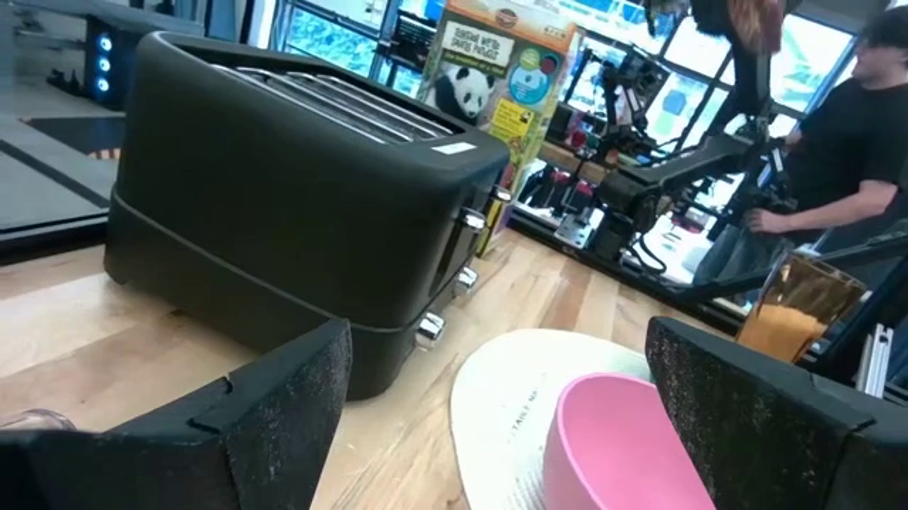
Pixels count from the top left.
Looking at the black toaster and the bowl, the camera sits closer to the black toaster.
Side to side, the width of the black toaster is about 0.274 m.
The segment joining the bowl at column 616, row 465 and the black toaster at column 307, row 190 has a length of 0.270 m.
